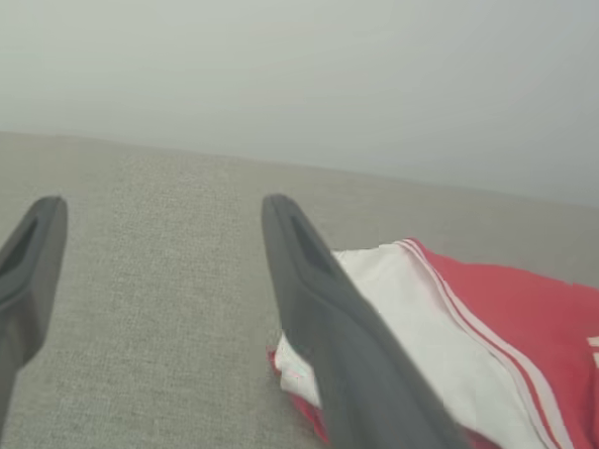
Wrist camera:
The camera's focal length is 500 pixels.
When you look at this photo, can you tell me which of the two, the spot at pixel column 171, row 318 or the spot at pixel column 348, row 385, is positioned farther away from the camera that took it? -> The spot at pixel column 171, row 318 is deeper.
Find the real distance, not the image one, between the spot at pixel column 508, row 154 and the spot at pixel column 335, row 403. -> About 69.4 centimeters.
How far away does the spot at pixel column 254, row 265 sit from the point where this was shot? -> The spot at pixel column 254, row 265 sits about 33.4 centimeters away.
